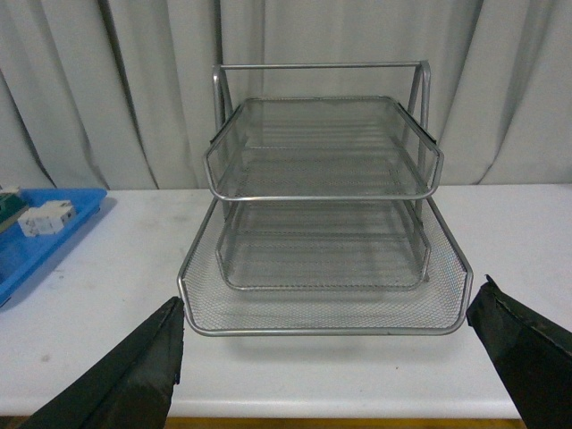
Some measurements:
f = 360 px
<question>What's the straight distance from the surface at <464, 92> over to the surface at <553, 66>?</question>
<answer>139 millimeters</answer>
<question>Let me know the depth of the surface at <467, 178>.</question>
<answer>715 millimeters</answer>
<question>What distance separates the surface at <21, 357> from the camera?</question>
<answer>407 millimeters</answer>
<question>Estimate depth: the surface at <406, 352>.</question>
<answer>395 millimeters</answer>
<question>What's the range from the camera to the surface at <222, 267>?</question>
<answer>436 millimeters</answer>
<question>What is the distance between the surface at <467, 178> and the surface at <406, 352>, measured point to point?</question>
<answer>458 millimeters</answer>
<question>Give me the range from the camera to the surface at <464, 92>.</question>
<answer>617 millimeters</answer>
